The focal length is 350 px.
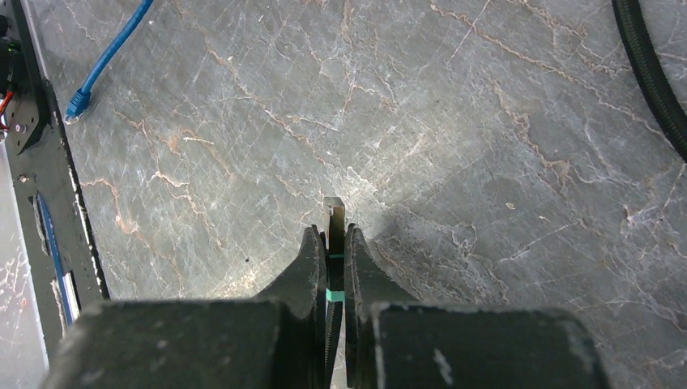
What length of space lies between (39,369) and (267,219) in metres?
0.338

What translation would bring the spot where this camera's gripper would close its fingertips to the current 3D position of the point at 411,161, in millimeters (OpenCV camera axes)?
(34, -33, 13)

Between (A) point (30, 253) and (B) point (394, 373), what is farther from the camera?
(A) point (30, 253)

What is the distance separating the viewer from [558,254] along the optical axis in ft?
0.431

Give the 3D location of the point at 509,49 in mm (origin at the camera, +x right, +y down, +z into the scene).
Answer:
(69, -60, 143)

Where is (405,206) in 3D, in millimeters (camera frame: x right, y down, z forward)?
(30, 5, 163)

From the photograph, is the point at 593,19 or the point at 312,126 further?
the point at 312,126

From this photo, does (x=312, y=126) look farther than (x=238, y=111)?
No

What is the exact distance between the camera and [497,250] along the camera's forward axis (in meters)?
0.142

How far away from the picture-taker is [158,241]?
0.261 metres

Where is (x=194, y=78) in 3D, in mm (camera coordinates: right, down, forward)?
(-105, -83, 247)

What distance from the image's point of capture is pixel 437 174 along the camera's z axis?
0.156 m

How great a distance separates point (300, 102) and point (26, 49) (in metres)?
0.398

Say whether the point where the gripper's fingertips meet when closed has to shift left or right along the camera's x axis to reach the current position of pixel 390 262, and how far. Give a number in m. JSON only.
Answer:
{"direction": "right", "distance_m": 0.024}

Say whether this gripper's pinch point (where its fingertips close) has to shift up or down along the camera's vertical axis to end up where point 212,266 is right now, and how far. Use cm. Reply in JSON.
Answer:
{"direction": "down", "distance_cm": 2.9}

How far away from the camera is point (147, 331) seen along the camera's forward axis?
0.106 ft

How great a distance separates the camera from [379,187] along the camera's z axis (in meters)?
0.170

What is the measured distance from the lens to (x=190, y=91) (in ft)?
0.814

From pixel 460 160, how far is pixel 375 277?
0.269ft

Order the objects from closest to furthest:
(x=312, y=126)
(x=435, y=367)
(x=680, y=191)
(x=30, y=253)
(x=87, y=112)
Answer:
(x=435, y=367)
(x=680, y=191)
(x=312, y=126)
(x=87, y=112)
(x=30, y=253)

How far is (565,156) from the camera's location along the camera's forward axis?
13.1cm

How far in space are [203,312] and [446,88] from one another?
0.486ft

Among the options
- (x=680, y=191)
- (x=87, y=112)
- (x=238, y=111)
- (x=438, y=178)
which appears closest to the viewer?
(x=680, y=191)

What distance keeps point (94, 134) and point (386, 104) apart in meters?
0.289

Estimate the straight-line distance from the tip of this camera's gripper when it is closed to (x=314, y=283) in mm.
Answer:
62

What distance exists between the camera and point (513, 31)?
0.466 ft

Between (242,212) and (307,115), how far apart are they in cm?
7.3
